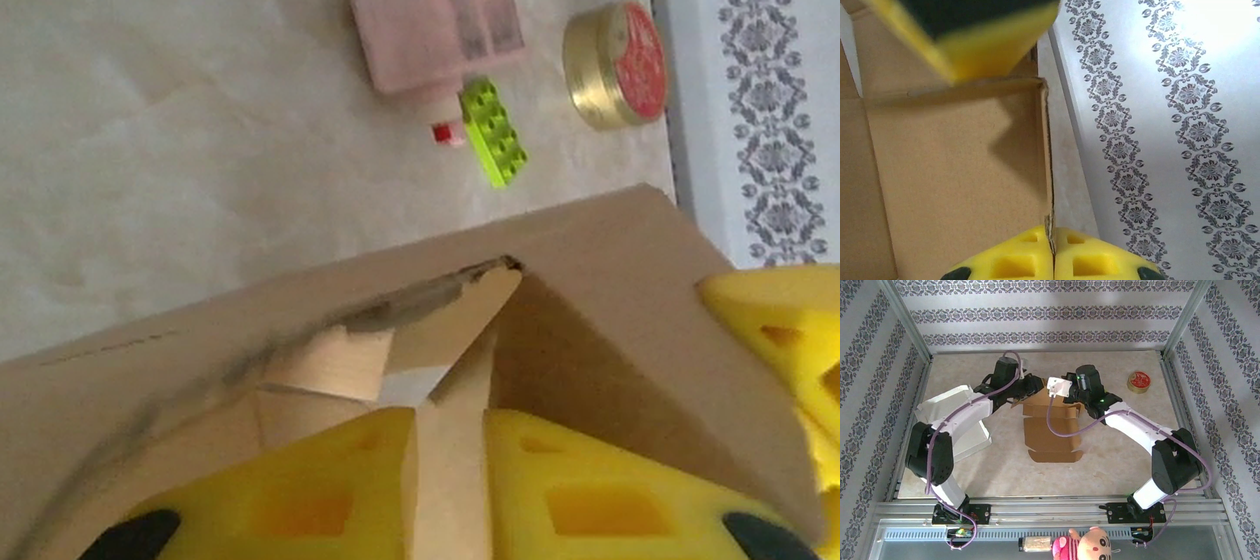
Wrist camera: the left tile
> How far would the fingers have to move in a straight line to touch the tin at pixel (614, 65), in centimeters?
43.8 cm
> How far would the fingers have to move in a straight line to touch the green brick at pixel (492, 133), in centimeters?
33.7 cm
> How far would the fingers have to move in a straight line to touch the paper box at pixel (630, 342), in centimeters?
2.8 cm
